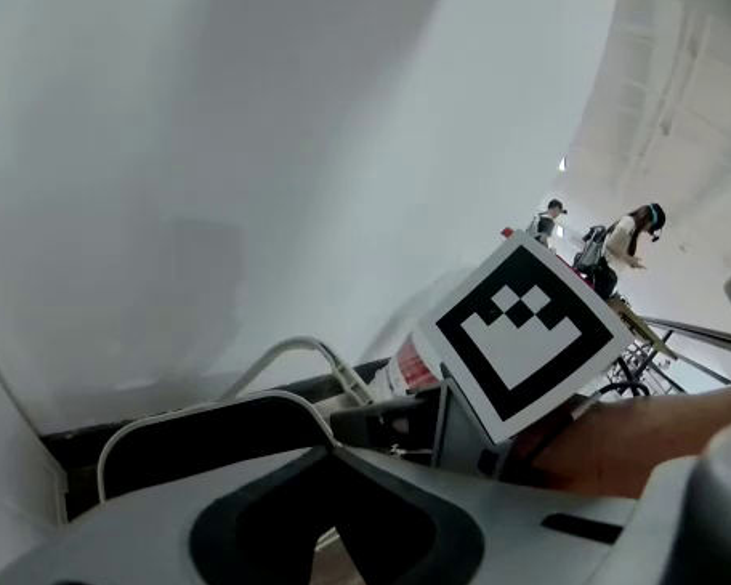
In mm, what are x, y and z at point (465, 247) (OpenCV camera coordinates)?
(231, -106, 557)

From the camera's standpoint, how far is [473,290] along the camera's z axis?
10.8 centimetres

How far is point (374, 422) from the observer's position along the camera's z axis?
13.8cm

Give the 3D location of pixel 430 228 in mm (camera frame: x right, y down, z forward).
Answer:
(111, -110, 418)

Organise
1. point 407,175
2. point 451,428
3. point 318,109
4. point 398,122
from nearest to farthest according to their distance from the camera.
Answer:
1. point 451,428
2. point 318,109
3. point 398,122
4. point 407,175

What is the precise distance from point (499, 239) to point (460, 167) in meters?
0.387

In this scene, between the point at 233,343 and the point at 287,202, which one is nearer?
the point at 287,202

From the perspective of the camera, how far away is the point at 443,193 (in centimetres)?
38.6

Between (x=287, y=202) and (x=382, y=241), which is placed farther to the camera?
(x=382, y=241)

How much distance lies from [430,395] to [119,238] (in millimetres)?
245

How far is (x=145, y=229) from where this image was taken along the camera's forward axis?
148 millimetres

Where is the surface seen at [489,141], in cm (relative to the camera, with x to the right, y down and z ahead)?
(22.1, -26.6, 38.9)

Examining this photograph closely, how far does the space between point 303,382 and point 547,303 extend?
437 mm

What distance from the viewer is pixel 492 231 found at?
61.4cm

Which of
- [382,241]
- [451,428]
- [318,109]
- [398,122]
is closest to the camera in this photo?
[451,428]

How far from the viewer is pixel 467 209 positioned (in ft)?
1.516

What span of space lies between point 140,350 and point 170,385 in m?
0.077

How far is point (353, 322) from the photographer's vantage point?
43.3 centimetres

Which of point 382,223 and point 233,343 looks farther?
point 382,223

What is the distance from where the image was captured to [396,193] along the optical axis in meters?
0.320

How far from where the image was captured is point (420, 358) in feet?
1.399

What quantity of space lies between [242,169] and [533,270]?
8.39 inches

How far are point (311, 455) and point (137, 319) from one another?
8.75 inches
